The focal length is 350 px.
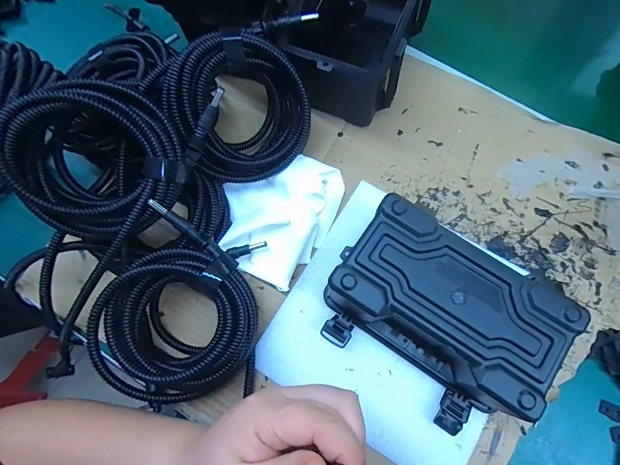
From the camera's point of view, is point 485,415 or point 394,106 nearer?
point 485,415

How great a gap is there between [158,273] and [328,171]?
0.594 ft

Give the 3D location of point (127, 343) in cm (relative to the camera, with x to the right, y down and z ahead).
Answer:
(-13.7, 8.5, 27.6)

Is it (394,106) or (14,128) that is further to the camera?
(394,106)

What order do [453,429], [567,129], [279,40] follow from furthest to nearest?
[567,129], [279,40], [453,429]

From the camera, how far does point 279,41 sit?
314mm

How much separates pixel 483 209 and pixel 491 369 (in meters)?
0.177

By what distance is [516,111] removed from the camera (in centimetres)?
36.8

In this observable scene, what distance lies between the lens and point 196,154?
31.6 cm

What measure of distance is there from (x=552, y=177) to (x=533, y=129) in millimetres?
55

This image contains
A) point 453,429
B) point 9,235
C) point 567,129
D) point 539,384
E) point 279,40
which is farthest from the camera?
point 9,235

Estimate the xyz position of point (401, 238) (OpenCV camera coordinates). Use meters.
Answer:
(0.065, 0.005, 0.247)

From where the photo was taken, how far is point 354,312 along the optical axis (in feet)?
0.990

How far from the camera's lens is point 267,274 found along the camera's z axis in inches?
12.87

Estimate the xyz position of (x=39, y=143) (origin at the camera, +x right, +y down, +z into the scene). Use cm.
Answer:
(-20.9, -6.8, 29.9)

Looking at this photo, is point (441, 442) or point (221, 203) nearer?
point (441, 442)

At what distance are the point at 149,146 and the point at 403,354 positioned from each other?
0.853 ft

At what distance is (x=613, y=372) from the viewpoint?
282mm

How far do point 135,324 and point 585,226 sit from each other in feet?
1.360

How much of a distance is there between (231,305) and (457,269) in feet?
0.566

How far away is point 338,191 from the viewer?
0.352m

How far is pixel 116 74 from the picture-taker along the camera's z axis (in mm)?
384

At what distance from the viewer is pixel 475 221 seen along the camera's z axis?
1.110ft
